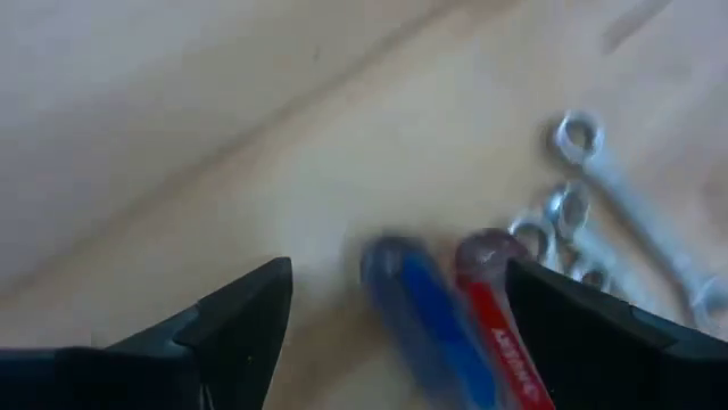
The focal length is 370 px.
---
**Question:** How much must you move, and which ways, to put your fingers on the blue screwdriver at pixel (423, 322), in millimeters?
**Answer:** Right by 7 mm / down by 15 mm / back by 3 mm.

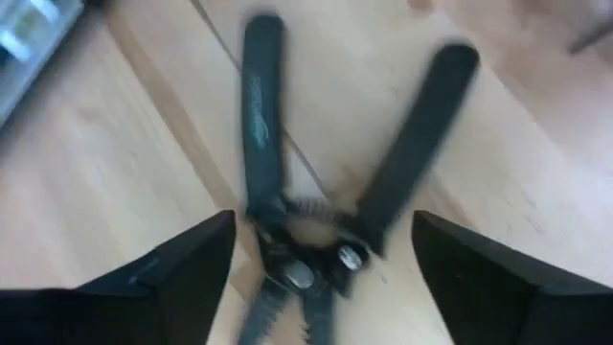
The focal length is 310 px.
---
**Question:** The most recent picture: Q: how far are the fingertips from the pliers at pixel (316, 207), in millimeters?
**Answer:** 30 mm.

